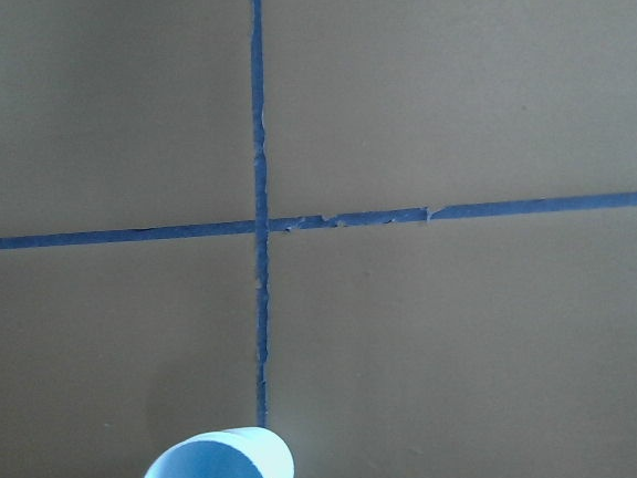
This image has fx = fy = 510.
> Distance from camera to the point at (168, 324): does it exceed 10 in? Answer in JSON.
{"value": true}
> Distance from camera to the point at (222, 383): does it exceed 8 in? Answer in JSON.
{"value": true}
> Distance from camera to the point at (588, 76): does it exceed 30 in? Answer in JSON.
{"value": false}
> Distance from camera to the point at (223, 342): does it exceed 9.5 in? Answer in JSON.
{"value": true}
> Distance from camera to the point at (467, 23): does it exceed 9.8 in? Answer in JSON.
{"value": true}
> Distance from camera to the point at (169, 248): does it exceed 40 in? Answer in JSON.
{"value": false}
